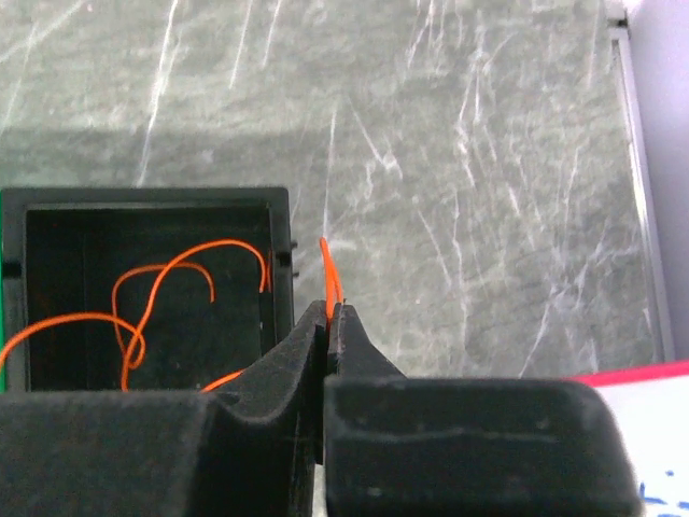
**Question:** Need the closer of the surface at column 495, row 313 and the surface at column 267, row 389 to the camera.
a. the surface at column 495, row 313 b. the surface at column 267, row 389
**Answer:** b

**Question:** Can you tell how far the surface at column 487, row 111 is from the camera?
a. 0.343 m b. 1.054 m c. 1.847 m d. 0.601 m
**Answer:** a

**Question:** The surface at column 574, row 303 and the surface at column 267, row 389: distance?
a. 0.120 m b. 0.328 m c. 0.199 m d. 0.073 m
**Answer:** b

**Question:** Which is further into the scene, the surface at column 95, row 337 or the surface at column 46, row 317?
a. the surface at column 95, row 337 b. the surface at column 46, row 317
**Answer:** a

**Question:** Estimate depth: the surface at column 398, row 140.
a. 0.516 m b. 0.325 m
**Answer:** b

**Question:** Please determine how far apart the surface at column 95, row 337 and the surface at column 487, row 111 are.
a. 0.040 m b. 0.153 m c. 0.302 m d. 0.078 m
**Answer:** c

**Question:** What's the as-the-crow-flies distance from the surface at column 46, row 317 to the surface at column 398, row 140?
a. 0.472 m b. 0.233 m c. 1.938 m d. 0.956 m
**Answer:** b

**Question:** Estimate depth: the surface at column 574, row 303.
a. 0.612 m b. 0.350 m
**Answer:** b

